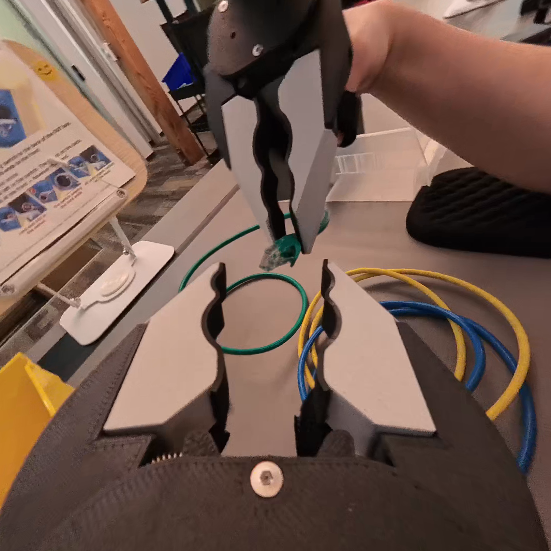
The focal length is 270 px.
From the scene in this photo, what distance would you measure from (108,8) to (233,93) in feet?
10.471

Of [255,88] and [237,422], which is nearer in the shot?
[255,88]

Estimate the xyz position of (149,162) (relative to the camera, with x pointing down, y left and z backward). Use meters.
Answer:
(-1.591, 1.790, -3.986)

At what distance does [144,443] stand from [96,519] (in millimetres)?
15

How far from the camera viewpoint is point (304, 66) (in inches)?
5.82

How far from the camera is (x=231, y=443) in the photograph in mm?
251

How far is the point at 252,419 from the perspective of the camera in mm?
259

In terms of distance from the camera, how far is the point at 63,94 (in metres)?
0.405

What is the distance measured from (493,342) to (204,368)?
24.4 cm

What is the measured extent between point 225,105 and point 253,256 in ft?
0.863

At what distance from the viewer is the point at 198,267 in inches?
18.28

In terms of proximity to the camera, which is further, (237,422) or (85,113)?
(85,113)

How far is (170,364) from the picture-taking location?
0.251 feet

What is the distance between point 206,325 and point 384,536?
6.9cm

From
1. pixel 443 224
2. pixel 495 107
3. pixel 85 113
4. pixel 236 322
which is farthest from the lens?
pixel 85 113

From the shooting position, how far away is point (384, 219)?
36.8 centimetres

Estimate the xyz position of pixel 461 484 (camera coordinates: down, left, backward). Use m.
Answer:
(0.040, -0.036, -0.051)

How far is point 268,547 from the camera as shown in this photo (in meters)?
0.040

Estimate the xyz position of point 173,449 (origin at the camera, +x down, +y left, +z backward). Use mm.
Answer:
(42, 25, -64)

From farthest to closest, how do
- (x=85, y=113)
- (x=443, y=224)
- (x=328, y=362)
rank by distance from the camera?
(x=85, y=113)
(x=443, y=224)
(x=328, y=362)

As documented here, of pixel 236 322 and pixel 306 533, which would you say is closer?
pixel 306 533

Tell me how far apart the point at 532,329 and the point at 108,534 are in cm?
29.4

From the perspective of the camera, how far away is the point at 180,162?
11.191 ft
